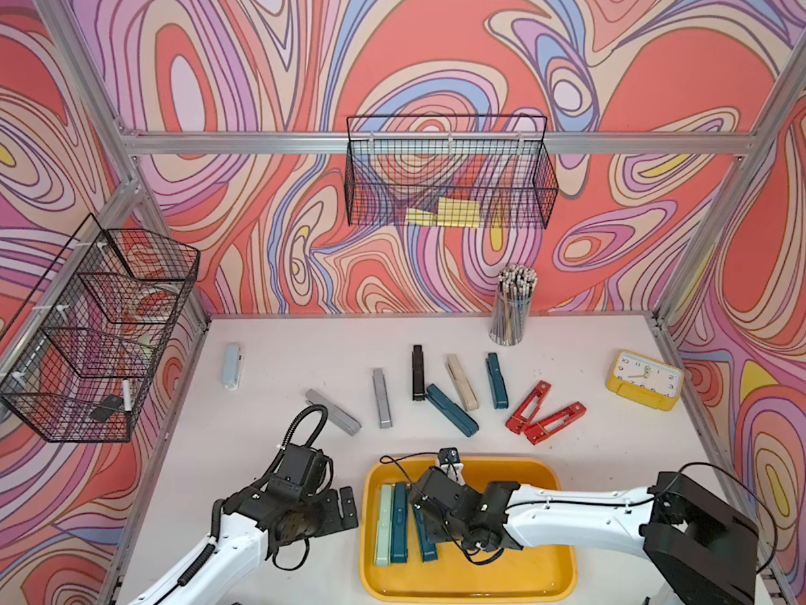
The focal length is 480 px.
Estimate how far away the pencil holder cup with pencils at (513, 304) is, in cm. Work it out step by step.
Actual size ≈ 20.1 cm
Edges: (507, 346), (519, 263)
Size in the image = √((519 - 507)² + (346 - 263)²) = 84 px
Distance = focal length · actual size / size in the image = 480 · 20.1 / 84 = 114.9 cm
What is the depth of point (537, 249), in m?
1.133
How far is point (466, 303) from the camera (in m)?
1.256
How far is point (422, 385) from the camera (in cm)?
106.0
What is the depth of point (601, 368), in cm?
112.5
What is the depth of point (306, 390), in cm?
104.8
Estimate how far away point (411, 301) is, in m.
1.244
